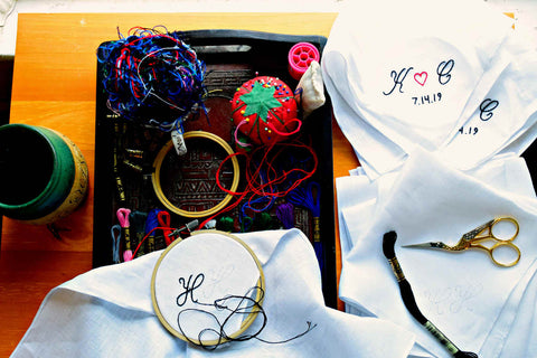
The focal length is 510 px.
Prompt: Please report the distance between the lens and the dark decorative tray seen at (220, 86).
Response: 20.5 in

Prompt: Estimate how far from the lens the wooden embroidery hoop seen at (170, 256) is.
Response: 17.9 in

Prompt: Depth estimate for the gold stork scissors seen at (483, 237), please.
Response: 18.8 in

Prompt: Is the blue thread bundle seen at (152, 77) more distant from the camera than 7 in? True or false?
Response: True

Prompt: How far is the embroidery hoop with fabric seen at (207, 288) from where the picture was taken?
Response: 17.6 in

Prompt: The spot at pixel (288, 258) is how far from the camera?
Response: 18.0 in

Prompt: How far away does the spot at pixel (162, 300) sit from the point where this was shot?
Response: 17.6 in

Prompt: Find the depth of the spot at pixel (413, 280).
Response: 18.6 in

